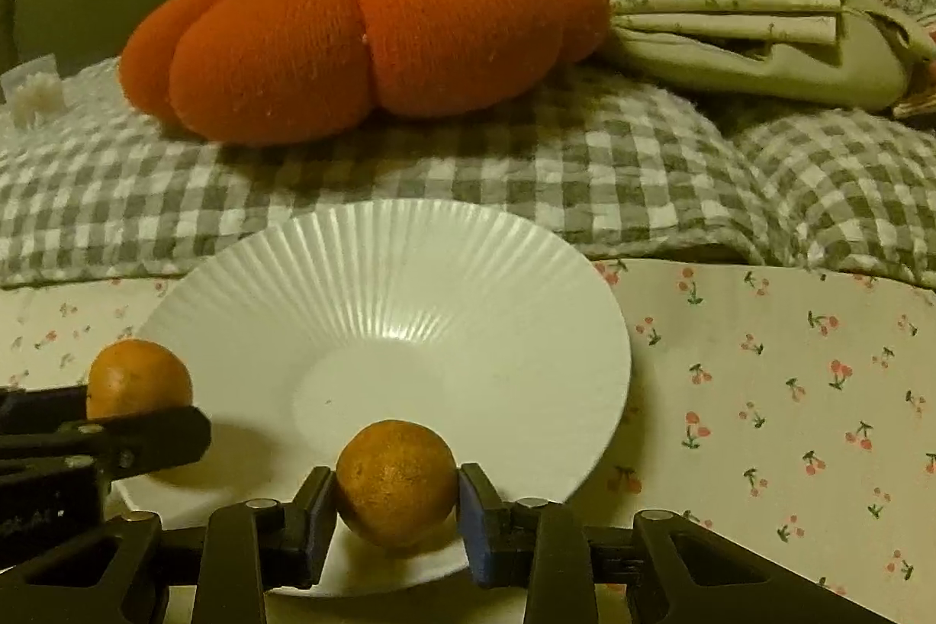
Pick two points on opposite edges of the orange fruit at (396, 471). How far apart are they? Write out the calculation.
Physical size ≈ 3.2 cm
Edges: (396, 419), (396, 548)
Apparent size = 548 - 419 = 129 px
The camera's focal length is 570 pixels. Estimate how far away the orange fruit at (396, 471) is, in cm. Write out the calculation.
Distance = focal length * physical size / apparent size = 570 * 3.2 / 129 = 14.1 cm
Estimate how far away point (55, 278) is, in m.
0.356
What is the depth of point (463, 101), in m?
0.296
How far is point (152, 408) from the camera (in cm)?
16.6
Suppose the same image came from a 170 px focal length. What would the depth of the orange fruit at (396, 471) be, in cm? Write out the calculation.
Distance = focal length * physical size / apparent size = 170 * 3.2 / 129 = 4.2 cm
